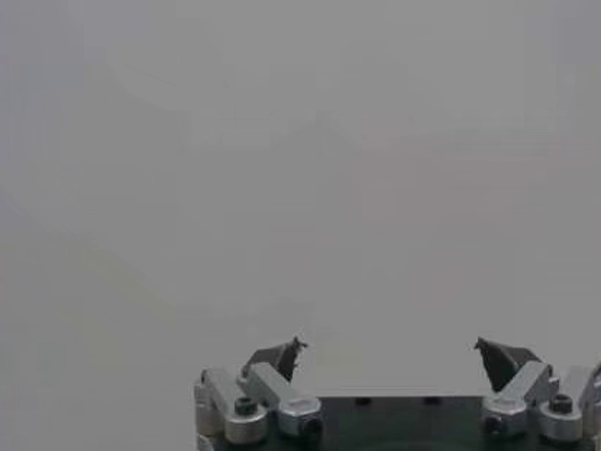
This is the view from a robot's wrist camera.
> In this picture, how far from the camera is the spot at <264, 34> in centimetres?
68.6 cm, roughly.
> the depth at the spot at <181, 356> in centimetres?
The camera is 66.7 cm from the spot at <181, 356>.
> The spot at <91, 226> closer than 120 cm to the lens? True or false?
true
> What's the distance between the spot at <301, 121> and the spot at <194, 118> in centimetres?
roughly 14.5 cm
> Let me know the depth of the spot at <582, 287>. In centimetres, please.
Its depth is about 64.8 cm.
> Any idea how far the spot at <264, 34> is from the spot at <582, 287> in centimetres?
I get 58.3 cm.
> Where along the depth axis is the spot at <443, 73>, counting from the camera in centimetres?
Roughly 68.6 cm from the viewpoint.
